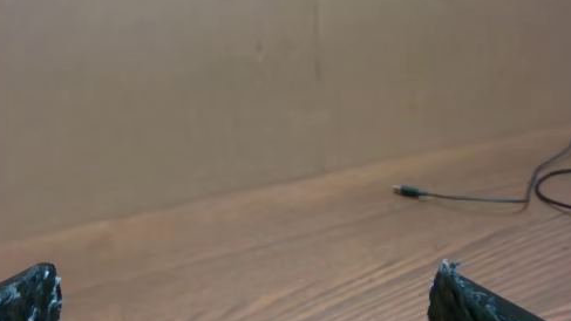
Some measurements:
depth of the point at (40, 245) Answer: The point at (40, 245) sits about 525 millimetres away.
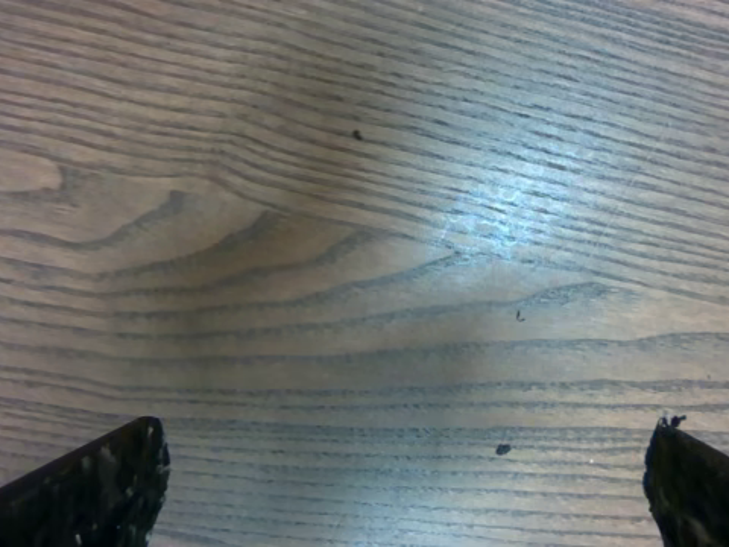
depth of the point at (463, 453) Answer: The point at (463, 453) sits about 176 millimetres away.
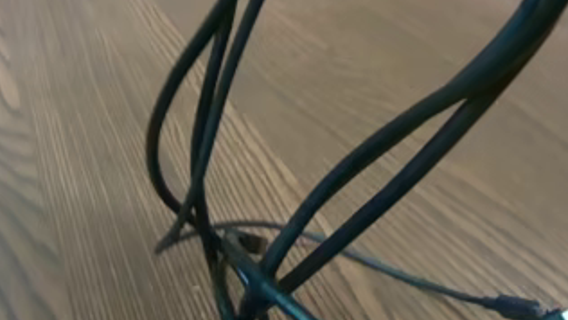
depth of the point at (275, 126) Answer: The point at (275, 126) sits about 461 millimetres away.
